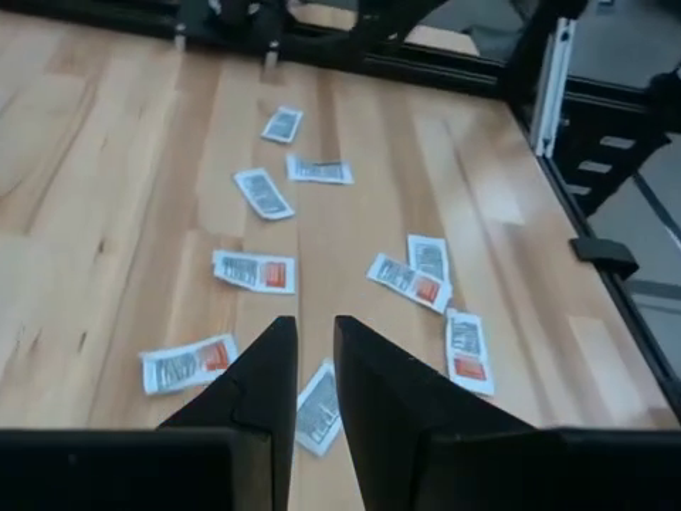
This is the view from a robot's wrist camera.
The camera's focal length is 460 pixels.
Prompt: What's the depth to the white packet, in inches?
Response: Around 11.1 inches.

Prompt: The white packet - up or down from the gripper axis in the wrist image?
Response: Down, as the camera sees it.

